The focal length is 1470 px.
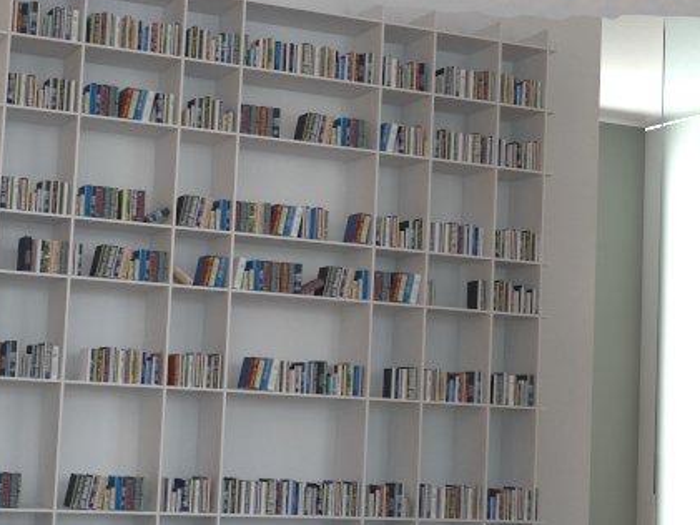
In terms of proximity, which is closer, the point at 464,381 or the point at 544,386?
the point at 464,381

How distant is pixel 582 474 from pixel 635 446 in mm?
2943

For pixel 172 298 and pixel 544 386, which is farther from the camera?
pixel 544 386

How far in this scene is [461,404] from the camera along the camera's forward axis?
5118 millimetres

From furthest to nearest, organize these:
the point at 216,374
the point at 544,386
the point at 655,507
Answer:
the point at 544,386, the point at 216,374, the point at 655,507

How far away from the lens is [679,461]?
295cm

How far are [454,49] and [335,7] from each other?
48cm

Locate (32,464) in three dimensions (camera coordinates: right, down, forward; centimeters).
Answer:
(-102, 65, 467)

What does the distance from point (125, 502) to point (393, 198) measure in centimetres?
150

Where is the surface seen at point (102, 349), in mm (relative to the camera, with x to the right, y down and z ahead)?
(-781, 275, 4586)

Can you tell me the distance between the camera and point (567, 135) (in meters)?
5.67

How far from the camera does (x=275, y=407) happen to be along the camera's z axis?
5055mm

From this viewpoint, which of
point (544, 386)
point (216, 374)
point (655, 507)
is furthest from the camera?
point (544, 386)

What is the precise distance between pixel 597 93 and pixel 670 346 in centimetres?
288

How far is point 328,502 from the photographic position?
489 centimetres

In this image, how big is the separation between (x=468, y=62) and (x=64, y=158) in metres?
1.62

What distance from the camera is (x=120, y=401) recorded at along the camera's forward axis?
4817 mm

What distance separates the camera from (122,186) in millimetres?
4875

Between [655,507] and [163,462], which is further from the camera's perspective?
[163,462]

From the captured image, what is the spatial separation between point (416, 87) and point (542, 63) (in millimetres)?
535

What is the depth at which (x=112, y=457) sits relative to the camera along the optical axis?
4789 mm

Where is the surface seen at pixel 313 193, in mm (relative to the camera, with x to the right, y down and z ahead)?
(-131, -243, 5184)

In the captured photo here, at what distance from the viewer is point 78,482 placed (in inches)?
178
